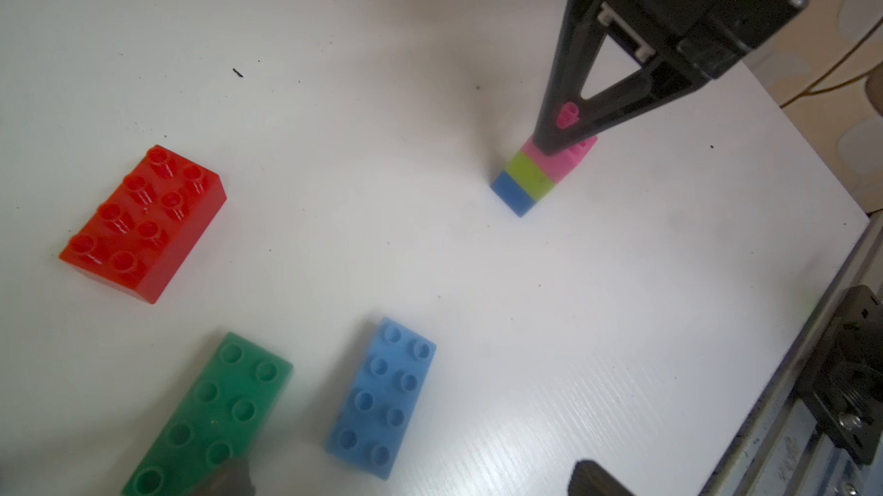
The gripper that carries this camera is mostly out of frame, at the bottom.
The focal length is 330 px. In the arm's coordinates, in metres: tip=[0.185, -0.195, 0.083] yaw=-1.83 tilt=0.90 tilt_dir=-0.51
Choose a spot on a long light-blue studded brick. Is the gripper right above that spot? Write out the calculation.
Long light-blue studded brick: at (383, 398)
Going straight down, the gripper lands at: (374, 464)
Gap right in the picture ≈ 0.004 m
Gap up in the picture ≈ 0.026 m
Picture right, in the arm's axes = (cos(yaw), sin(yaw)) = (cos(-1.83), sin(-1.83)) = (-0.256, -0.967)
Picture up, in the arm's axes = (-sin(yaw), cos(yaw)) = (0.967, -0.256)
Move = gap right × picture right + gap up × picture up = 0.004 × (-0.256, -0.967) + 0.026 × (0.967, -0.256) = (0.024, -0.011) m
New position = tip + move = (0.185, -0.195) + (0.024, -0.011) = (0.209, -0.206) m
Length of the move = √(0.024² + (-0.011)²) = 0.026 m
Lined up (within 0.02 m)? 0.026 ≥ 0.02, so no
